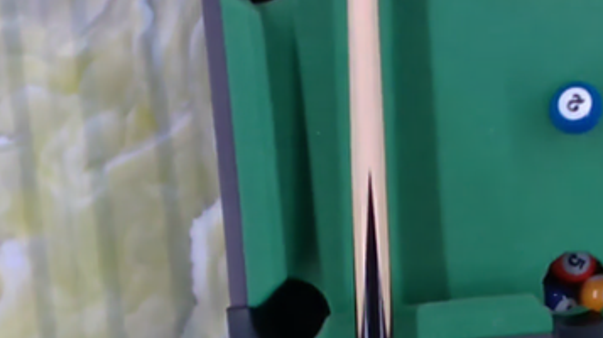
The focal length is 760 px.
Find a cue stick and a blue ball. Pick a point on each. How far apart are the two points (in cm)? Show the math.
Cue stick: at (363, 14), depth ≈ 34.6 cm
Blue ball: at (576, 100), depth ≈ 35.2 cm
Offset in the image plane ≈ 10.5 cm
Depth offset = 35.2 − 34.6 = 0.6 cm
Total distance = √(offset in the image plane² + depth offset²) = √(10.5² + 0.6²) = 10.5 cm
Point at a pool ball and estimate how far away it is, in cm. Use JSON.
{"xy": [573, 267], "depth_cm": 40.2}
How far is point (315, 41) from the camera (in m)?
0.375
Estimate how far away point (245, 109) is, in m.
0.360
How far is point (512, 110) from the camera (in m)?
0.377
